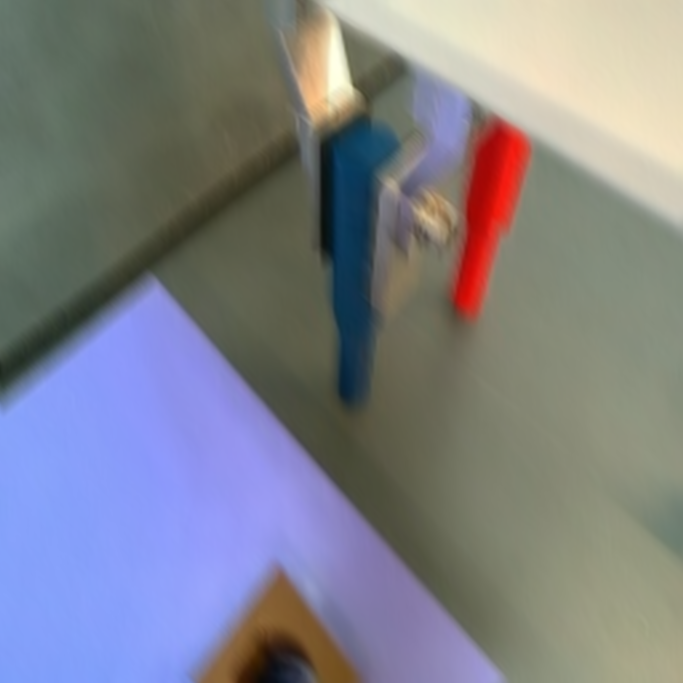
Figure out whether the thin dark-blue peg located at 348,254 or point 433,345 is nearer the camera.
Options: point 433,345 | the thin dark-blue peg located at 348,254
the thin dark-blue peg located at 348,254
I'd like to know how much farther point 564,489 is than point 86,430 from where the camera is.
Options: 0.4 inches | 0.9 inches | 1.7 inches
1.7 inches
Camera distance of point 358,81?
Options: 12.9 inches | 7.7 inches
12.9 inches
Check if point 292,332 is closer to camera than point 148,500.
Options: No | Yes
No
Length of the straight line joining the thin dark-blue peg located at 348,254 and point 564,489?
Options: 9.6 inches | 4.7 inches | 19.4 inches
4.7 inches
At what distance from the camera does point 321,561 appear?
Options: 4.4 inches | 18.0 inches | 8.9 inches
4.4 inches
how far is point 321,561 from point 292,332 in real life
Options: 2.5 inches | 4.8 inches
4.8 inches
